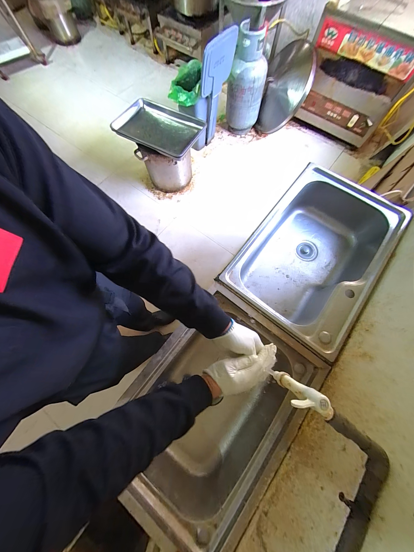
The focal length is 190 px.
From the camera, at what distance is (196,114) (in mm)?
1470

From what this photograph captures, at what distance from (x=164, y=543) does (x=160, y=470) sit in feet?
0.545

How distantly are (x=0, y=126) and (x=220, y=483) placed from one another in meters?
0.895

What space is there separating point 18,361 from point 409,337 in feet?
2.248

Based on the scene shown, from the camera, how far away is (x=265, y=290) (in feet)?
2.710

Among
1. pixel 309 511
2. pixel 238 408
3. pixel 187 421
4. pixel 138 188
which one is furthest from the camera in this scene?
pixel 138 188

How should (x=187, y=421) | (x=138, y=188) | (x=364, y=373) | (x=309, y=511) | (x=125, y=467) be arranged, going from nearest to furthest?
(x=125, y=467) < (x=187, y=421) < (x=309, y=511) < (x=364, y=373) < (x=138, y=188)

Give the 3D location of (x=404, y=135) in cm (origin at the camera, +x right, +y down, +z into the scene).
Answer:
(165.8, -117.2, 156.6)

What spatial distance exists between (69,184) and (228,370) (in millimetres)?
403

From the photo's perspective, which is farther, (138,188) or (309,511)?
(138,188)

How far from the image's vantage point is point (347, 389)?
470mm

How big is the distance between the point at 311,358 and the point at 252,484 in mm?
373

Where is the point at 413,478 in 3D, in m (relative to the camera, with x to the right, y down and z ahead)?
(0.297, 0.292, 0.267)

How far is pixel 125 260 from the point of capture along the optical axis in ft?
0.992

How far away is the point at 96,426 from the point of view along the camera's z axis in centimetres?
30.7

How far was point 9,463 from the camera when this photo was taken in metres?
0.211

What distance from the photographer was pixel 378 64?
55.03 inches

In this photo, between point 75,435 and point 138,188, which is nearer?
point 75,435

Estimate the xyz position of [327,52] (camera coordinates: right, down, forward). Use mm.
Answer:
(981, -1812, 1522)

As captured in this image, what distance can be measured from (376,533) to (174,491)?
52.9 cm

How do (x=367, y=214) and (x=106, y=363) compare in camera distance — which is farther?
(x=367, y=214)

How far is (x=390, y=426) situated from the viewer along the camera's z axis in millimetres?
339

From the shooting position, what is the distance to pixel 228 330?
0.400 metres
